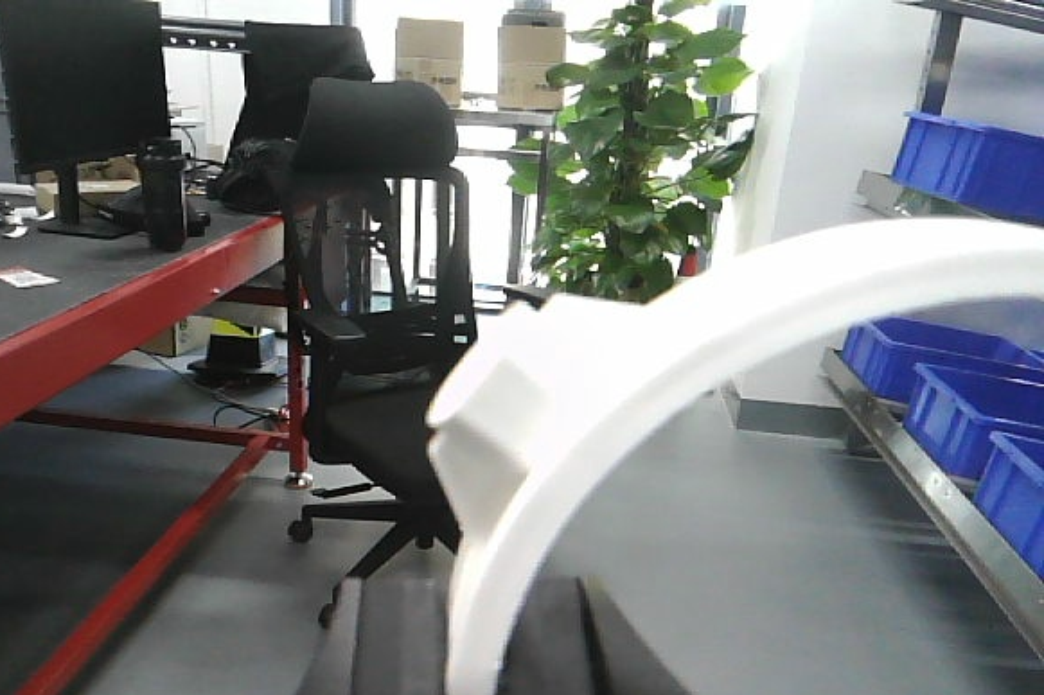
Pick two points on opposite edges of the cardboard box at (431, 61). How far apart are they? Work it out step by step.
Actual size: about 24.9 cm
Edge pixels: (395, 60), (462, 63)
Size in the image = sqrt((462 - 395)^2 + (63 - 60)^2) = 67 px
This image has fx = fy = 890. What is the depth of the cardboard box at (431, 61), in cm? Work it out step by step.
Distance from the camera = focal length * actual size / size in the image = 890 * 24.9 / 67 = 330.8 cm
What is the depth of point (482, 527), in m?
0.091
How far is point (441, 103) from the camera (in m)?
2.034
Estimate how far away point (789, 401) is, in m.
2.839
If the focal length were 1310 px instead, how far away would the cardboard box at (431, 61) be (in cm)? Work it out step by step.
Distance from the camera = focal length * actual size / size in the image = 1310 * 24.9 / 67 = 486.9 cm
